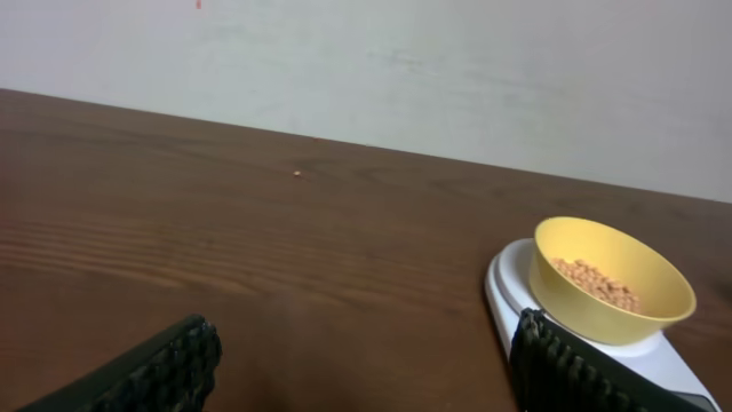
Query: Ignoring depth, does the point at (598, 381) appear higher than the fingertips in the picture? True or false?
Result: false
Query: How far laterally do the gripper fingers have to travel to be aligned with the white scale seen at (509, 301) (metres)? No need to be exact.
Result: right 0.12 metres
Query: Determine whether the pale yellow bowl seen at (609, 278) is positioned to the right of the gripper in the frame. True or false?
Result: true
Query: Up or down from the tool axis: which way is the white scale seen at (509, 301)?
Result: down
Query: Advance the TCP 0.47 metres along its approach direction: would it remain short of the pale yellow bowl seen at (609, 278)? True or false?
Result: false
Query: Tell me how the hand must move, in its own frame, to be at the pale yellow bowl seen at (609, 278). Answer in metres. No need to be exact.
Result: right 0.22 metres; down 0.14 metres; forward 0.21 metres
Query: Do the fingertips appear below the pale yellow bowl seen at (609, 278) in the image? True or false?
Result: true
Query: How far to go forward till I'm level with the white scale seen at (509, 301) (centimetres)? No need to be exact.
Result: 18 centimetres
